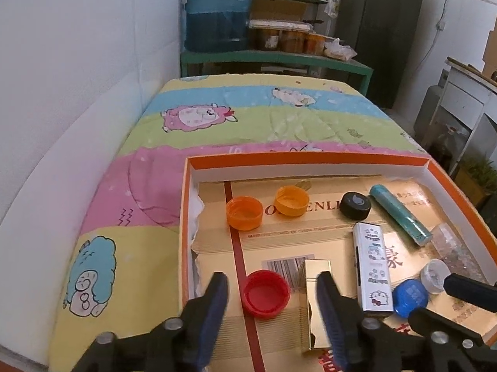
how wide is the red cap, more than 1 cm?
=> yes
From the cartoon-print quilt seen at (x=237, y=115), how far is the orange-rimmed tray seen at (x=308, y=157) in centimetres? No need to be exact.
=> 17
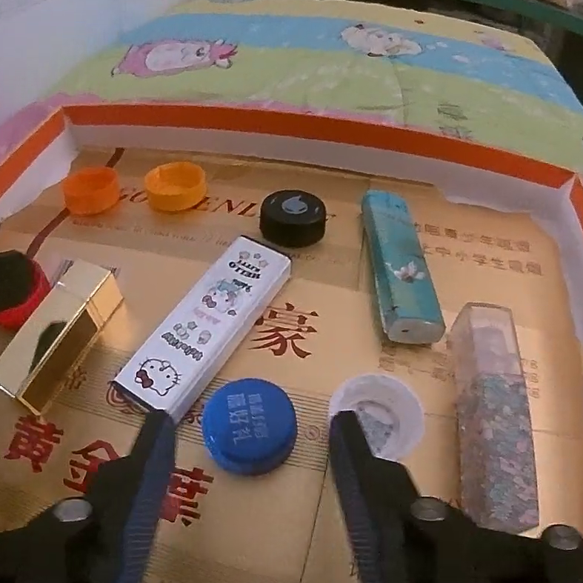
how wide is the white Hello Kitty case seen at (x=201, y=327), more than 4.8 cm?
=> no
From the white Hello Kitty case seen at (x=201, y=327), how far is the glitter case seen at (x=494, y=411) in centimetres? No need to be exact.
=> 10
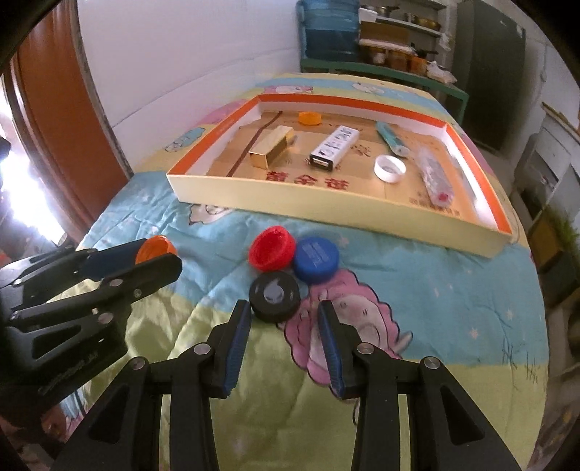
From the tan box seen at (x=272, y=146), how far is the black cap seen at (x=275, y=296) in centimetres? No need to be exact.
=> 15
